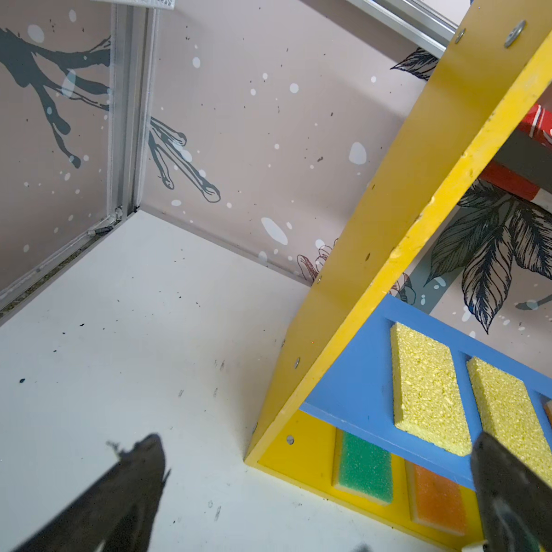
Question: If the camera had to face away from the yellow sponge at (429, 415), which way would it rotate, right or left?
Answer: left

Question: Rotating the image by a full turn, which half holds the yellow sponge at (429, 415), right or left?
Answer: right

